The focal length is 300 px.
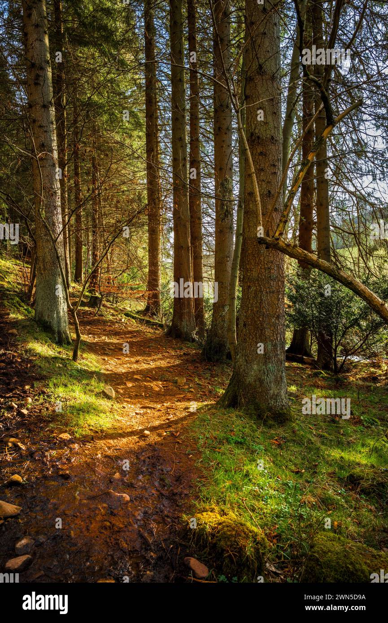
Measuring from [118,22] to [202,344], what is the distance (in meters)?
9.25

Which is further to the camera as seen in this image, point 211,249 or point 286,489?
point 211,249

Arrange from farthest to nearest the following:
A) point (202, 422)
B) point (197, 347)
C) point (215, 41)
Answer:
point (197, 347)
point (215, 41)
point (202, 422)

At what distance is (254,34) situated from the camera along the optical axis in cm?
365

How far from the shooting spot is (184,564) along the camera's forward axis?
6.61ft

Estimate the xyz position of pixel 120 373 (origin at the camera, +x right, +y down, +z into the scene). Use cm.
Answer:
(-132, 112, 548)

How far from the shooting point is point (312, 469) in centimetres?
322

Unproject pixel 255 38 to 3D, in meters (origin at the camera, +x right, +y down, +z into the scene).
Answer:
(0.76, -3.34, 3.72)

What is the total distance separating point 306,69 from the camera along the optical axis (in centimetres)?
234

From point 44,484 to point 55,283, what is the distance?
3528 millimetres

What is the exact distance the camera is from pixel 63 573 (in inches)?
71.7

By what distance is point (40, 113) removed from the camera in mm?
5098

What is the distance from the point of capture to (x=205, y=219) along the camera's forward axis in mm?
11453

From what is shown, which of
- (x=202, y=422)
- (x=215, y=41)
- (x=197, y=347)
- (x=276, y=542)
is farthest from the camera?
(x=197, y=347)

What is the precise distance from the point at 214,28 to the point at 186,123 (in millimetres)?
4812

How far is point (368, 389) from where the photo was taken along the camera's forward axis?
6.49 meters

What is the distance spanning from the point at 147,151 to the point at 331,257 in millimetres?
6386

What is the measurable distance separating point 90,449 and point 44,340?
8.14 ft

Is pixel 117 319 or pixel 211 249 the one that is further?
pixel 211 249

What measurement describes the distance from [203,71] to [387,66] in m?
4.67

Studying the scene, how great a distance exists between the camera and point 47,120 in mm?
5145

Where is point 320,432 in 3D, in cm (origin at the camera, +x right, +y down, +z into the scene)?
(171, 163, 410)

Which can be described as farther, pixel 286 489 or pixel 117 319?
pixel 117 319
